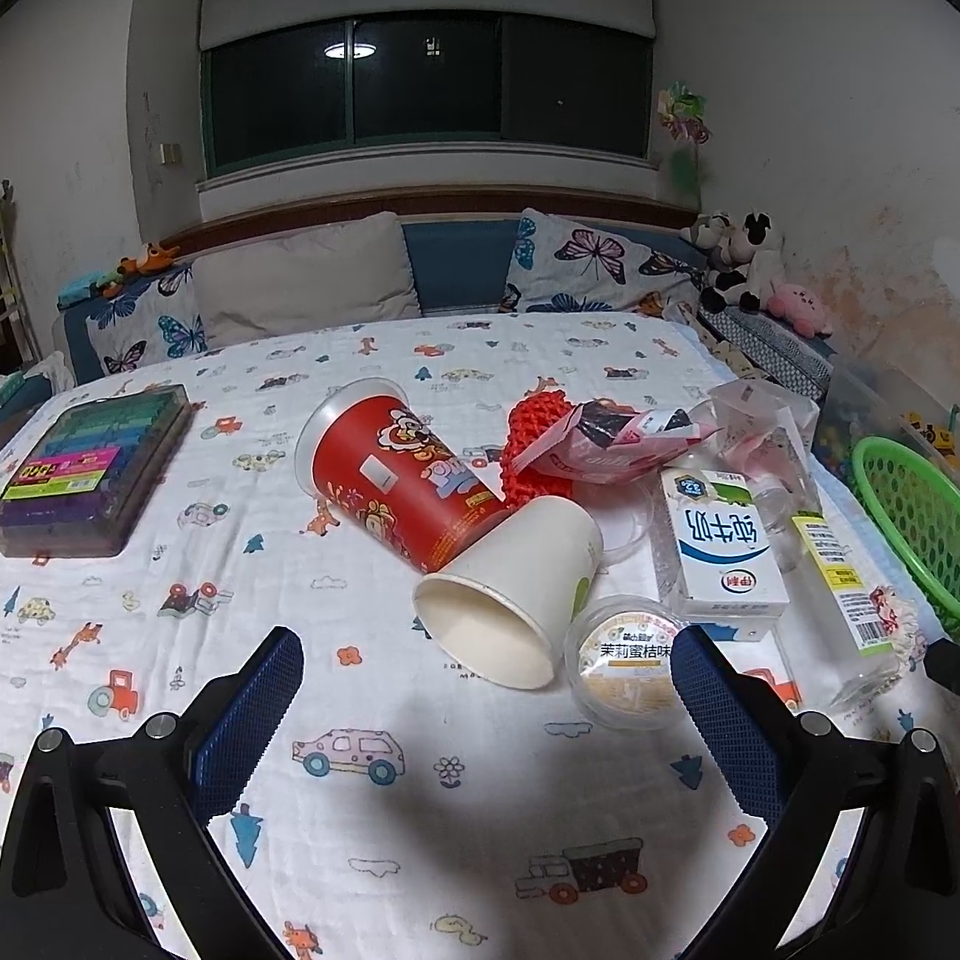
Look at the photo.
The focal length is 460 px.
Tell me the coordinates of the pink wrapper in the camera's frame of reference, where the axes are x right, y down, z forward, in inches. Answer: [2.4, -1.1, 8.7]
